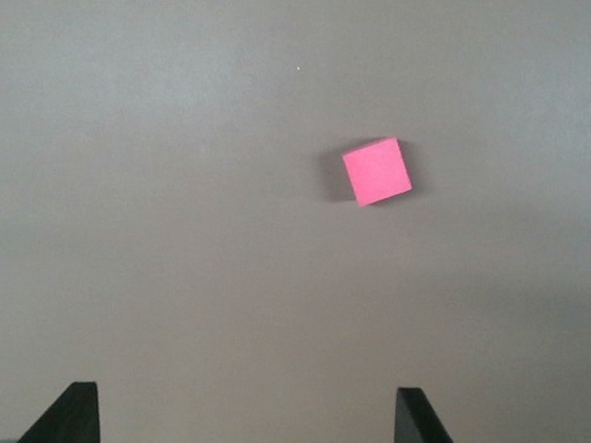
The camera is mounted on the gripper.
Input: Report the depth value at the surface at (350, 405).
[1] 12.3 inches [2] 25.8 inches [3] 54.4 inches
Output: 2
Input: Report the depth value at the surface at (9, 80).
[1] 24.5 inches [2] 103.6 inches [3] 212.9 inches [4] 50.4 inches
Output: 1
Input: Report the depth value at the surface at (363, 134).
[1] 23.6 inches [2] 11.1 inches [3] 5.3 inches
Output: 1
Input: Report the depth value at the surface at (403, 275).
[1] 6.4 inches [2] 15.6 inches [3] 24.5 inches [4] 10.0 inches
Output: 3
